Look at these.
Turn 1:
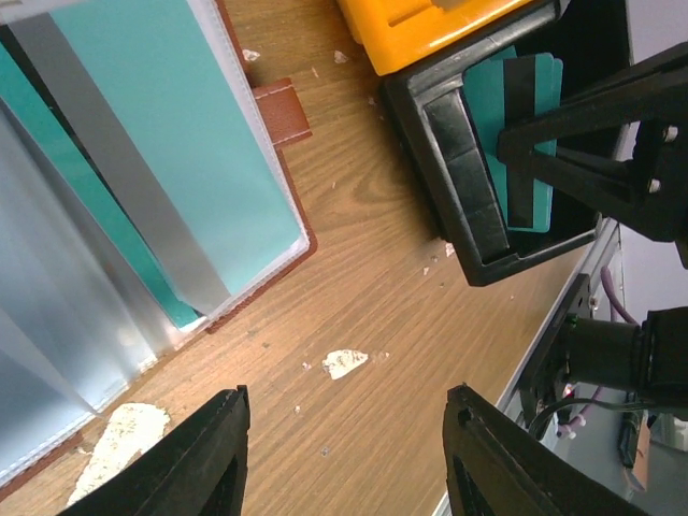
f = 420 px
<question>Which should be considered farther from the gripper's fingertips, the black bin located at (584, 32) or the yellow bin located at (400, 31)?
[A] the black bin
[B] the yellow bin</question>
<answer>A</answer>
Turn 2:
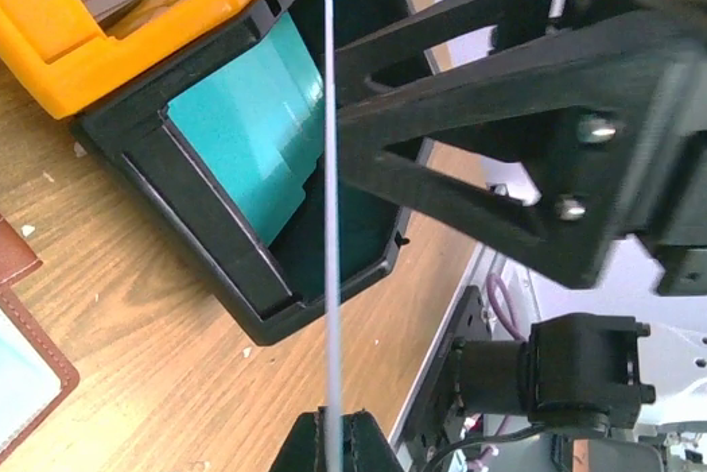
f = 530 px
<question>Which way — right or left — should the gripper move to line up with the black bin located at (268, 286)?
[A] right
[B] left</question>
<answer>B</answer>
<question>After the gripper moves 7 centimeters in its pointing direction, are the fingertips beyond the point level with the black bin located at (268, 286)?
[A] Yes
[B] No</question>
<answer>B</answer>
